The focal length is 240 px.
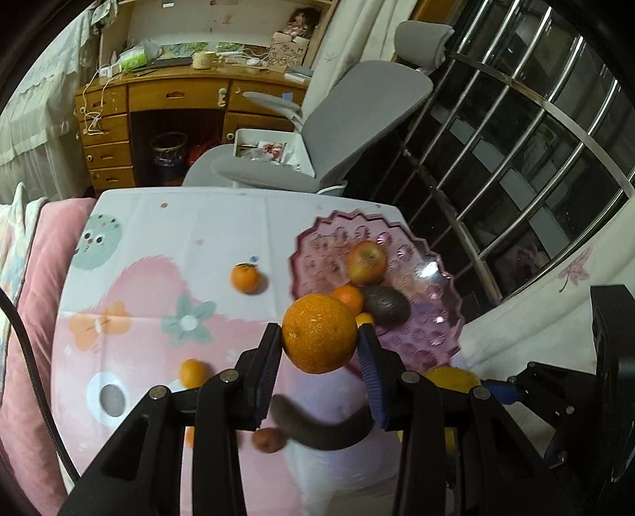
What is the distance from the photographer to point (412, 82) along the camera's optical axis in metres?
0.421

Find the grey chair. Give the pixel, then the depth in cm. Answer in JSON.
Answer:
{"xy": [356, 119], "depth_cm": 54.4}

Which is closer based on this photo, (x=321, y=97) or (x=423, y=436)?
(x=423, y=436)

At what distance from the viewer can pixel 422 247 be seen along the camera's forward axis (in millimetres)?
398

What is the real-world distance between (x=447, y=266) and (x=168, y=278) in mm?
603

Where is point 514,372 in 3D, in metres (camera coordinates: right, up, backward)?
(0.321, -0.167, -0.271)

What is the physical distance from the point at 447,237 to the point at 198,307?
1.878 feet

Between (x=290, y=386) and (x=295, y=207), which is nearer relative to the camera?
(x=290, y=386)

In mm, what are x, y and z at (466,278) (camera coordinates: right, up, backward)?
(356, -21, -499)

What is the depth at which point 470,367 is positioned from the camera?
360mm

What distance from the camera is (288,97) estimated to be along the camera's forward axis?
0.855 metres

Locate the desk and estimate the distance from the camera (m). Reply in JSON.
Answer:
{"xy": [206, 238], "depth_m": 0.352}

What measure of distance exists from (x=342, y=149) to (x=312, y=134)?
257 millimetres

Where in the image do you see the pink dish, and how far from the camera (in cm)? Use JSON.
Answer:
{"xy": [428, 314], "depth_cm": 36.4}

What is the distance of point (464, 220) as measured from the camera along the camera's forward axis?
518 millimetres

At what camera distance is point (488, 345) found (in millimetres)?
321

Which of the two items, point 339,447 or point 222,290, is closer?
point 339,447

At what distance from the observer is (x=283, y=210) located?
1.428ft

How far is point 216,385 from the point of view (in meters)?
0.074

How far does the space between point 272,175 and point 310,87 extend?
0.596m
